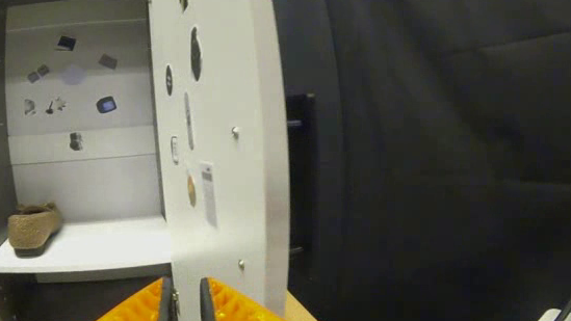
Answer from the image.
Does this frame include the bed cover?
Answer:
No.
In three-dimensional space, how far apart are the point at (169, 240) and the shelf at pixel (87, 251)?
Answer:
Around 14.4 cm.
Is the shoe more distant from the camera than 20 cm?
Answer:
Yes.
